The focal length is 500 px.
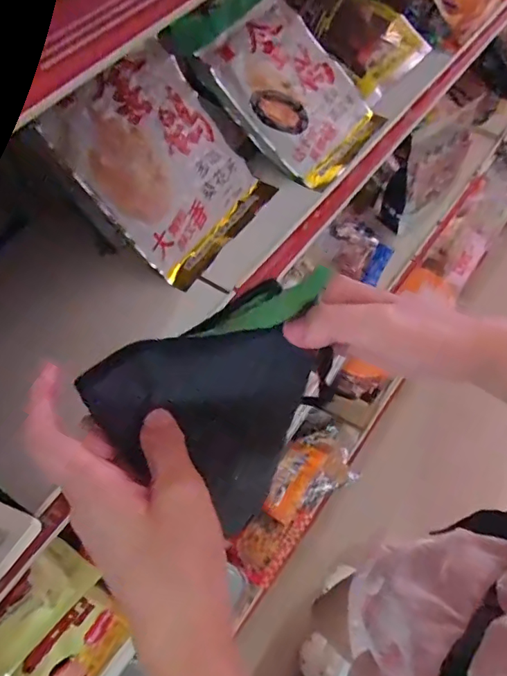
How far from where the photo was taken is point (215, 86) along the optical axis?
60.2 cm

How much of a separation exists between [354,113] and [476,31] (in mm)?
283

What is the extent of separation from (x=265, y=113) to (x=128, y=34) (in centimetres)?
37.9

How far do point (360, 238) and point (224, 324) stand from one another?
765 mm

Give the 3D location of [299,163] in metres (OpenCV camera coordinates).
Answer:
(0.057, -0.217, 0.621)

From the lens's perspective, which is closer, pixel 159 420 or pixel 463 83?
pixel 159 420

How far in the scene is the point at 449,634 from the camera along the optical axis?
1.132 ft

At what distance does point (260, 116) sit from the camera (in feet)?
1.996

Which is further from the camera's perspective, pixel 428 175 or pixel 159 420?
pixel 428 175

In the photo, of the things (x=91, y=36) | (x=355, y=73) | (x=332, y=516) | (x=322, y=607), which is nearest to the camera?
(x=91, y=36)

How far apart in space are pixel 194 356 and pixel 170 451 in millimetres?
57

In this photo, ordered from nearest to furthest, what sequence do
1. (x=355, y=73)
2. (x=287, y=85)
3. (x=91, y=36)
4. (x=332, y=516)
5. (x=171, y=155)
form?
1. (x=91, y=36)
2. (x=171, y=155)
3. (x=287, y=85)
4. (x=355, y=73)
5. (x=332, y=516)

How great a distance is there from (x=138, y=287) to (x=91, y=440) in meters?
0.332

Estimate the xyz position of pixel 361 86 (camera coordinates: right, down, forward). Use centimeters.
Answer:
(15.1, -35.0, 69.5)

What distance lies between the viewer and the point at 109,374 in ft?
0.861

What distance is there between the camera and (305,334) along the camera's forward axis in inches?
10.11

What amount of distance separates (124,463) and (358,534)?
1.050 metres

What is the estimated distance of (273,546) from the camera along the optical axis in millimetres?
1086

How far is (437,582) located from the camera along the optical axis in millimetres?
388

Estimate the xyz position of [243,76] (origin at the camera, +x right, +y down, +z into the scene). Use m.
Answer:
(-0.012, -0.314, 0.599)

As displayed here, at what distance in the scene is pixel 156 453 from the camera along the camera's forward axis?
0.244 m

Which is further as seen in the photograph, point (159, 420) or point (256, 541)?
point (256, 541)

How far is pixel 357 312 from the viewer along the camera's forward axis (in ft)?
0.850
